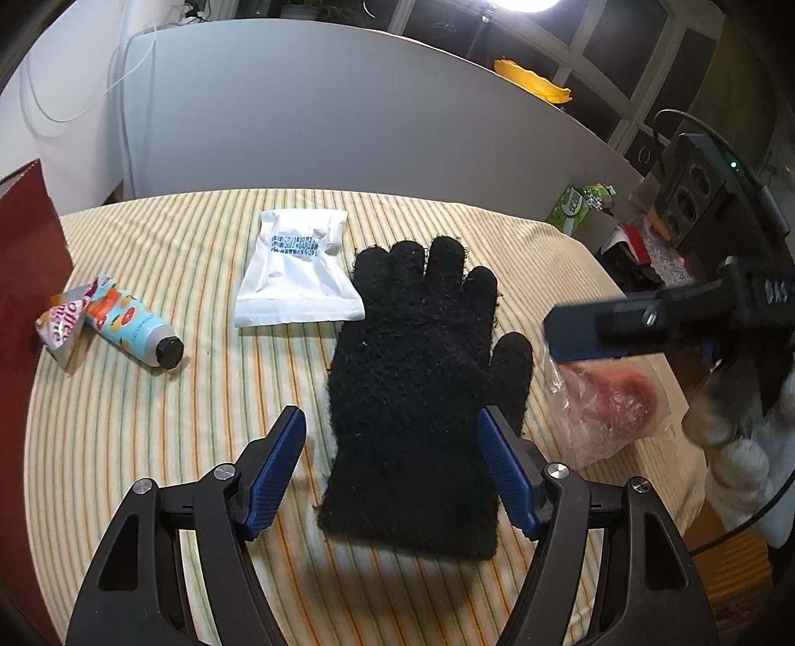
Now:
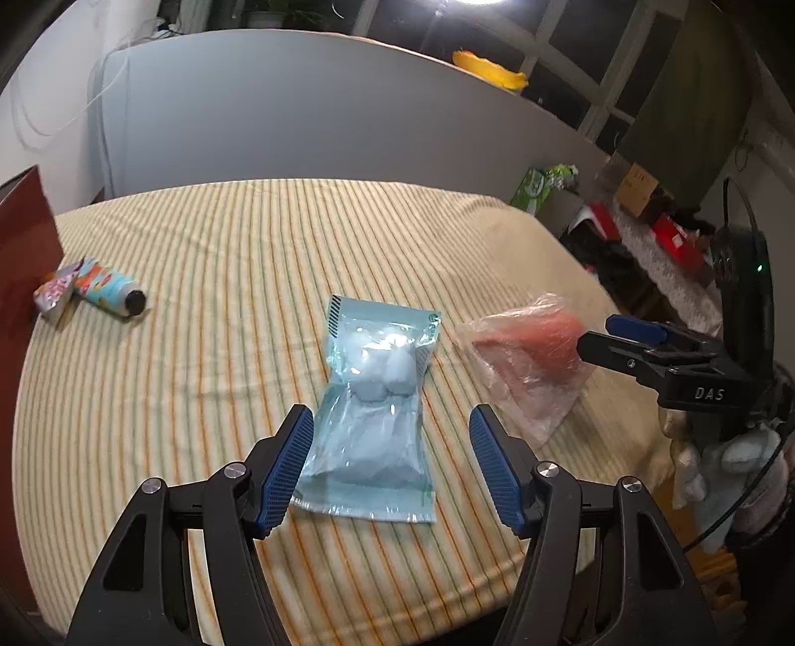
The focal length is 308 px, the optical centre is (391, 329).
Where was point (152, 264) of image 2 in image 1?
[186, 292]
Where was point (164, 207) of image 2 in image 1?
[196, 215]
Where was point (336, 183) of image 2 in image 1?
[396, 200]
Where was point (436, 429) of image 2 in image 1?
hidden
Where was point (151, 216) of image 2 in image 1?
[181, 226]
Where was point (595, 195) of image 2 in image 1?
[628, 215]
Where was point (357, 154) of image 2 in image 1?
[398, 162]
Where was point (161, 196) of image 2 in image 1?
[192, 201]
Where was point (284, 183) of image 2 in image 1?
[339, 195]
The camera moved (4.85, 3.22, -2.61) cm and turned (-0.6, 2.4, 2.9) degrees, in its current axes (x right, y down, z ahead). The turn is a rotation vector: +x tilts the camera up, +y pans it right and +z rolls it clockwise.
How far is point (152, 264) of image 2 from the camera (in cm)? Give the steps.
Match in image 1: (186, 292)
Lens distortion: too large to triangulate
Depth by eye ≈ 17.8 cm
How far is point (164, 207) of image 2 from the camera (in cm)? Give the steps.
Match in image 1: (196, 215)
Lens distortion: too large to triangulate
Depth by eye ≈ 21.9 cm
